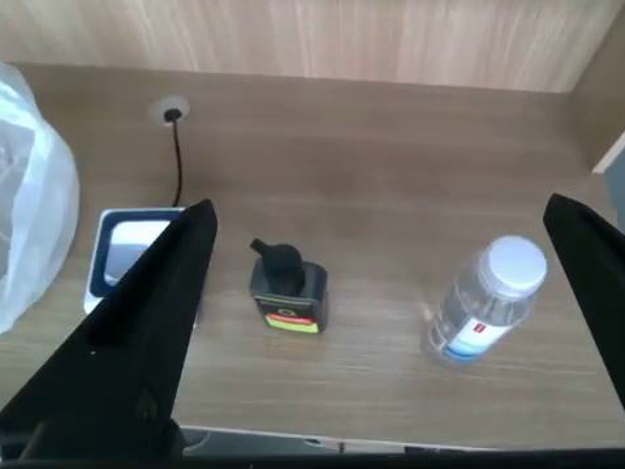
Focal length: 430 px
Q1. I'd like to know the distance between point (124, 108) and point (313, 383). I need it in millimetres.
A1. 446 mm.

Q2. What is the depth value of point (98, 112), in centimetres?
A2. 60 cm.

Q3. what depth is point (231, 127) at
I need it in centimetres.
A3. 58 cm.

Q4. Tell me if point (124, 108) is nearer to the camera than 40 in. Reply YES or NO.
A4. YES.

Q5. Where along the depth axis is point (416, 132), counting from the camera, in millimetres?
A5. 580 mm.

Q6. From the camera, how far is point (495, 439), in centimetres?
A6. 40 cm.

